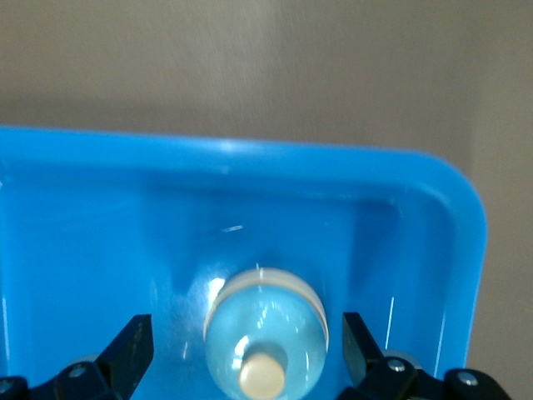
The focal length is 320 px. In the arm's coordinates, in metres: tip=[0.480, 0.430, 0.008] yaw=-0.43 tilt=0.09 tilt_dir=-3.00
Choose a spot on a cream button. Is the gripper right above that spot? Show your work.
Cream button: pixel (261, 375)
Going straight down, the gripper lands at: (247, 318)
Error right in the picture ~ 0.009 m
Error up in the picture ~ -0.010 m
Picture right, in the arm's axes = (cos(yaw), sin(yaw)) = (cos(-0.43), sin(-0.43)) = (0.909, -0.417)
Picture up, in the arm's axes = (-sin(yaw), cos(yaw)) = (0.417, 0.909)
Move = error right * picture right + error up * picture up = 0.009 * (0.909, -0.417) + (-0.010) * (0.417, 0.909) = (0.004, -0.013) m
Goal = tip + move = (0.480, 0.430) + (0.004, -0.013) = (0.484, 0.417) m
Distance to move = sqrt(0.004**2 + (-0.013)**2) = 0.014 m
Lined up (within 0.02 m)? 0.014 < 0.02, so yes
